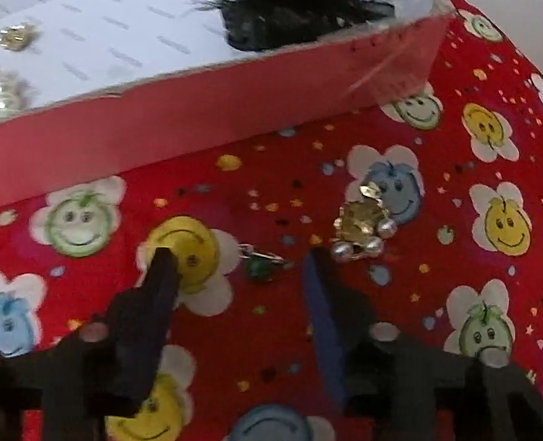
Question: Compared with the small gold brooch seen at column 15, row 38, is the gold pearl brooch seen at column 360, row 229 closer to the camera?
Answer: yes

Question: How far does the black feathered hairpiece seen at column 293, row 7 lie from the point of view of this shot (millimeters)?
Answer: roughly 145 millimeters

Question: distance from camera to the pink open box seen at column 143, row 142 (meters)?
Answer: roughly 0.128 meters

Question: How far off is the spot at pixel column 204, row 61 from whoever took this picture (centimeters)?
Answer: roughly 17.0 centimeters

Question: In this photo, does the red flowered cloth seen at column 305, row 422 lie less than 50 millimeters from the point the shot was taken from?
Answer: no

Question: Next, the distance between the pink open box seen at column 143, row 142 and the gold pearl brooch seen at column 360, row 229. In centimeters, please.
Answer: roughly 8.6 centimeters

